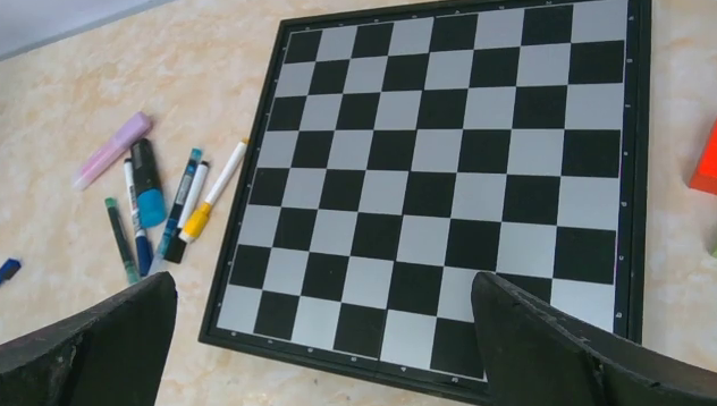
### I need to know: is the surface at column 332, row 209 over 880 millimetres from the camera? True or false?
False.

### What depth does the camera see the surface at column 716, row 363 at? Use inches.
About 11.6 inches.

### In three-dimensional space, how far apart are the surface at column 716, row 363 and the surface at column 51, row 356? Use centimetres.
I'd say 34.5 centimetres.

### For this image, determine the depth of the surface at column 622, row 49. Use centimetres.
35.7 centimetres from the camera.

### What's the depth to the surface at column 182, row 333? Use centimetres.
43.4 centimetres.

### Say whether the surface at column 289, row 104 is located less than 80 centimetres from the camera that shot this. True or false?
True.

